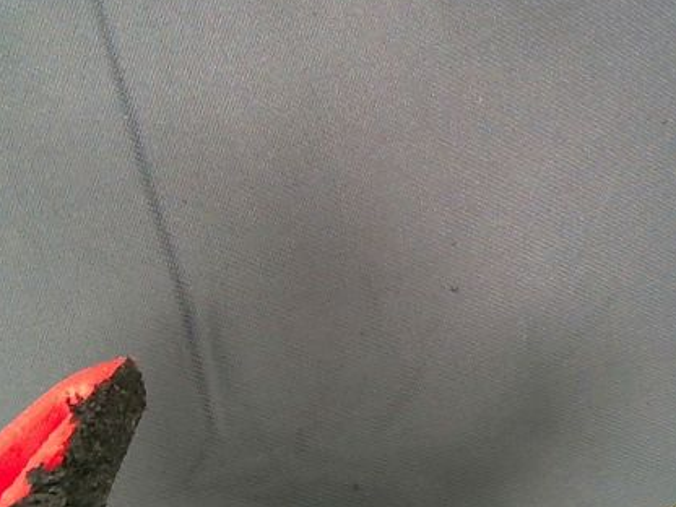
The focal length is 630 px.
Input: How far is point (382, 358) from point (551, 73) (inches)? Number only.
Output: 3.4
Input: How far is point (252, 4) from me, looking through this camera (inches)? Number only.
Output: 5.8
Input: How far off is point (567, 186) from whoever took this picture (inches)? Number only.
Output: 6.5
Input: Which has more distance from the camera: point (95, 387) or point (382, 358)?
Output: point (382, 358)
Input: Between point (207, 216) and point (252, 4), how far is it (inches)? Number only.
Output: 2.0
